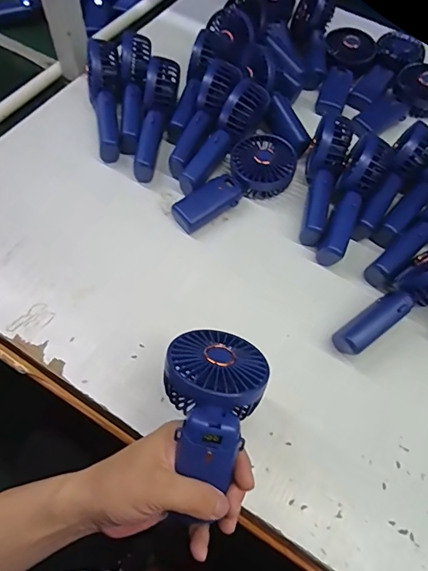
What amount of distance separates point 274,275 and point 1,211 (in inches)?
14.24

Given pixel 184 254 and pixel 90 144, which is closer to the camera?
pixel 184 254

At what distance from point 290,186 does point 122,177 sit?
23.7 centimetres

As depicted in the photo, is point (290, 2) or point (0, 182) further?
point (290, 2)

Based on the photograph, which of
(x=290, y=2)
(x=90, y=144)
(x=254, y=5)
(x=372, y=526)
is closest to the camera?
(x=372, y=526)

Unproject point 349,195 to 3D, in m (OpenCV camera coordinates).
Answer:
(0.168, -0.111, 0.535)

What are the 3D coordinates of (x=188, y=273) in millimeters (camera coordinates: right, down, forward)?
(-32, -15, 533)

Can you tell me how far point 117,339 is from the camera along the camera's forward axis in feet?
1.578

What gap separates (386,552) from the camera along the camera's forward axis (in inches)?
15.61

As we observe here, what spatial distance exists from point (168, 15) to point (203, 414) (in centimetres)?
79.3

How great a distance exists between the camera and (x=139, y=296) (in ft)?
1.683

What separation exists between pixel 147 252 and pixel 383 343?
30.5 cm

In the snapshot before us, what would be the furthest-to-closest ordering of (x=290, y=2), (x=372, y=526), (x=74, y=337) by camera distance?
(x=290, y=2), (x=74, y=337), (x=372, y=526)

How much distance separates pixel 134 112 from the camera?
610mm

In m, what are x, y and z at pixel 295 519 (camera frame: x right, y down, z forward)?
(0.077, 0.220, 0.405)

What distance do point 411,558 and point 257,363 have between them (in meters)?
0.236

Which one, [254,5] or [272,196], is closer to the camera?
[272,196]

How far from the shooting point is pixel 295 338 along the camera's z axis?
50.2 cm

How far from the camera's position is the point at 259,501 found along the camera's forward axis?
0.409 m

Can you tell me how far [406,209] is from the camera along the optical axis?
556 mm

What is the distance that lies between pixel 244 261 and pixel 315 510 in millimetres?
283

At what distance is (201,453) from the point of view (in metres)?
0.311

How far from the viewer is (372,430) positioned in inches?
17.72
